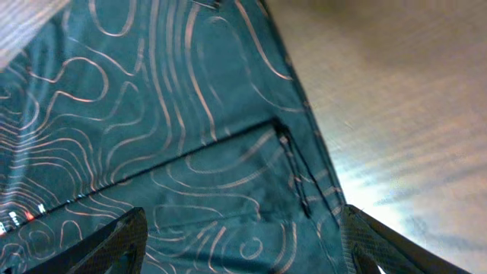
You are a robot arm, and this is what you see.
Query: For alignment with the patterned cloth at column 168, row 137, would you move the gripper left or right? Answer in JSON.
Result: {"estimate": "left"}
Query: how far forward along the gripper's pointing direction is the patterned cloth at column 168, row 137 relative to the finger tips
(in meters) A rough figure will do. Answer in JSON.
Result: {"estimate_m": 0.13}
